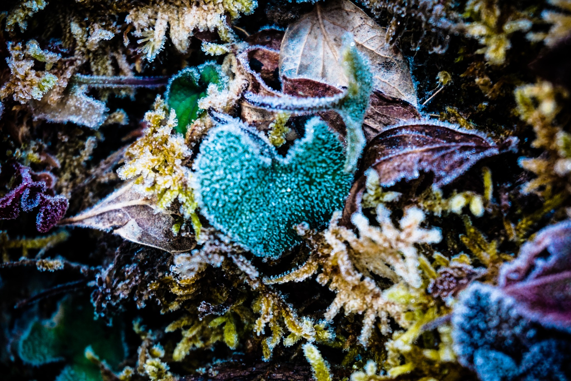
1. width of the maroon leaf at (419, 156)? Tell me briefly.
The span of the maroon leaf at (419, 156) from edge to edge is 1.0 cm.
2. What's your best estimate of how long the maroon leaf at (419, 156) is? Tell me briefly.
The physical length of the maroon leaf at (419, 156) comes to roughly 2.4 cm.
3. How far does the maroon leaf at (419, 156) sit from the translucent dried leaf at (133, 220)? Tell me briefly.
From the translucent dried leaf at (133, 220) to the maroon leaf at (419, 156) it is 4.9 cm.
